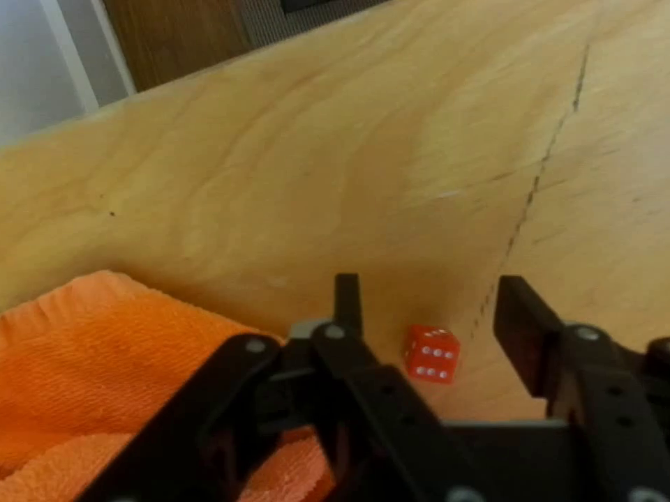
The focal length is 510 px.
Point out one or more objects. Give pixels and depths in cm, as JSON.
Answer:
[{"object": "orange towel", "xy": [93, 363], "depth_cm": 17.1}, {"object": "die", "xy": [434, 355], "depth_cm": 16.9}]

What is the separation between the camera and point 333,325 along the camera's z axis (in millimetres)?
126

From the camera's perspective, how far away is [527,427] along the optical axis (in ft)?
0.31

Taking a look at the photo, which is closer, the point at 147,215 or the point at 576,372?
the point at 576,372

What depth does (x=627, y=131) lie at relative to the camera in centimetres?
17.4

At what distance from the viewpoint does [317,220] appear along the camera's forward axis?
0.579 ft

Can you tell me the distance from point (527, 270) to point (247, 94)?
0.11 metres

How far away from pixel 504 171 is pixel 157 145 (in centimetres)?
11.8

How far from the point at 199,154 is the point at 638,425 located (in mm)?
143

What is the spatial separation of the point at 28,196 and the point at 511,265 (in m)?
0.17

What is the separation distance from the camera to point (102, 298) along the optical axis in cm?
16.3

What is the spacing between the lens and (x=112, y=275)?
167 millimetres

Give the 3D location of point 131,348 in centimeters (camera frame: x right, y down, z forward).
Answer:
(-6.6, 3.2, 16.5)

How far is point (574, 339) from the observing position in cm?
12.2

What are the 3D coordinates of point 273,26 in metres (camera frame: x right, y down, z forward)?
(-0.106, -0.383, 0.876)

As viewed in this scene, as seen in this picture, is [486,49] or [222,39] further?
[222,39]

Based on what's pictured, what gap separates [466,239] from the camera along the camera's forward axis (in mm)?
179
